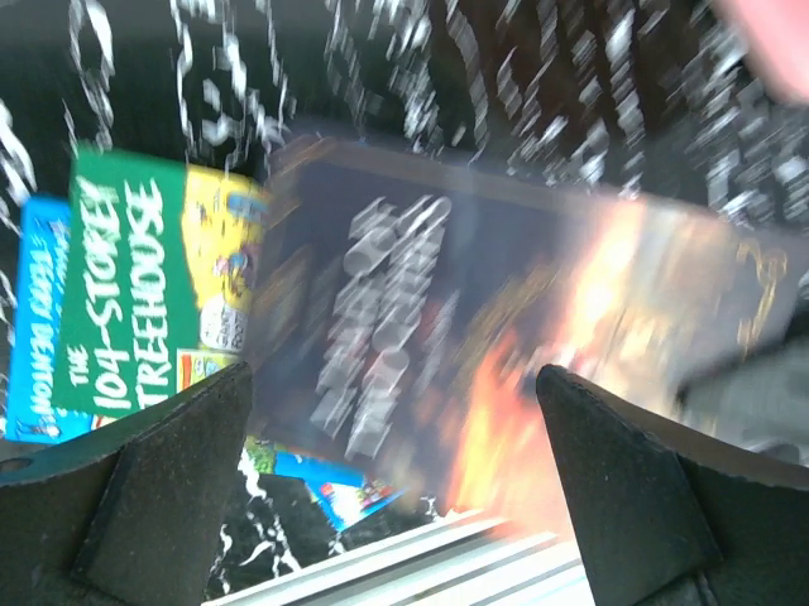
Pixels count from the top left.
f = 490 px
### To close the horizontal gap between the blue book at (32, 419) and the gripper by moving only the gripper, should it be shifted right or left?
a) right
b) left
b)

### Suppose the photo fades out column by column, beginning on the left. Is the blue book gone before the middle of the picture?
a) no
b) yes
b)

